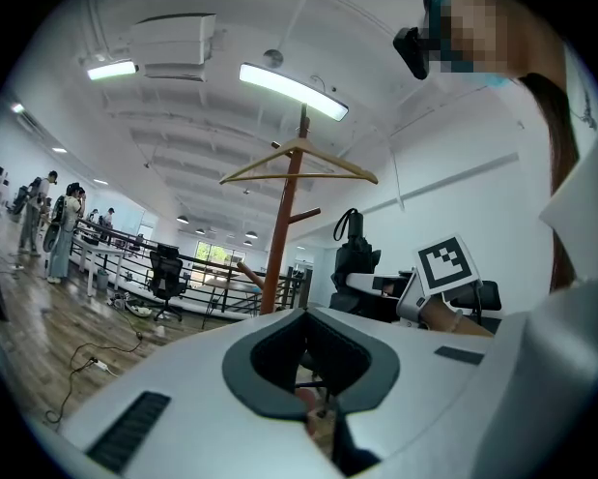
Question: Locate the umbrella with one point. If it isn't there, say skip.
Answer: (355,261)

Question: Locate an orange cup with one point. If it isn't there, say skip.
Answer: skip

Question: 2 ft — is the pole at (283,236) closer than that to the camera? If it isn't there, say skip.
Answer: yes

